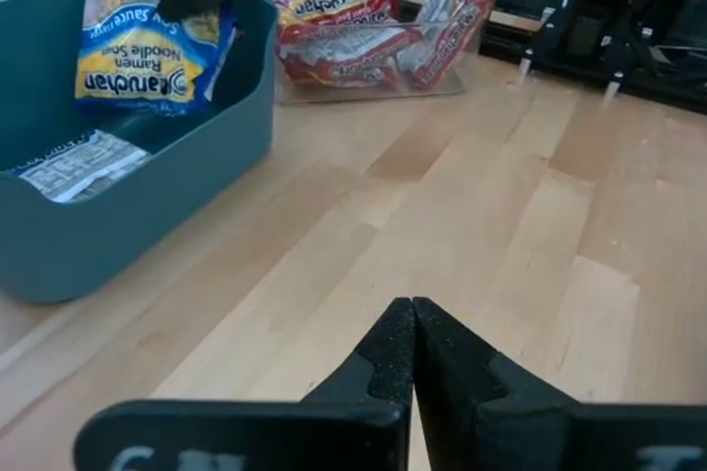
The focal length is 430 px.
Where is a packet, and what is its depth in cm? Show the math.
Pixel: (151, 59)
Edge pixels: (82, 48), (221, 64)
Size in pixels = √((221 - 82)² + (64 - 48)²) = 140 px
Actual size ≈ 11.8 cm
Depth = focal length · actual size / size in pixels = 430 · 11.8 / 140 = 36.2 cm
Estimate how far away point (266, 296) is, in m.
0.294
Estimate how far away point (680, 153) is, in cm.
43.4
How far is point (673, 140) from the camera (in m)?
0.452
